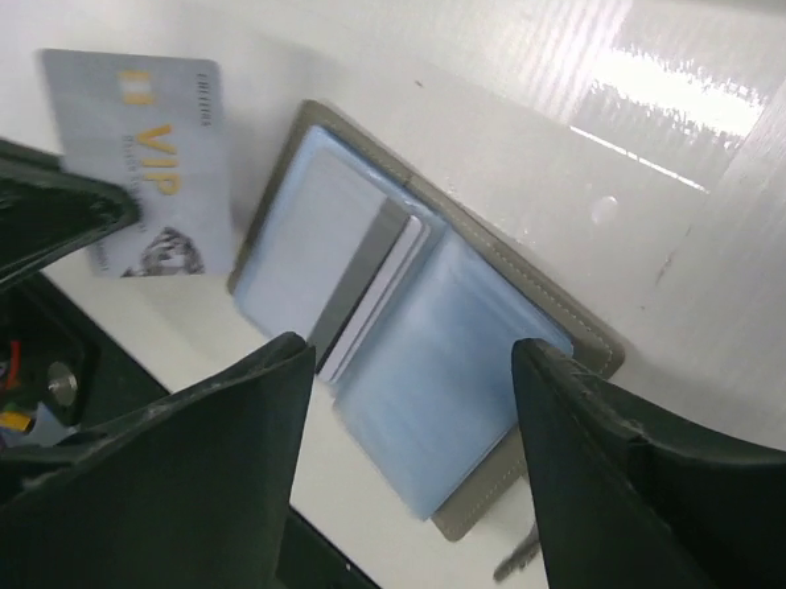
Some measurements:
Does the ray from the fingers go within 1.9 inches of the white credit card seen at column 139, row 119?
no
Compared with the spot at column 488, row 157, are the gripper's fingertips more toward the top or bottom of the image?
bottom
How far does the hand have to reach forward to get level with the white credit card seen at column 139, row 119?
75 millimeters
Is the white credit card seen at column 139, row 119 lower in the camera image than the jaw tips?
no
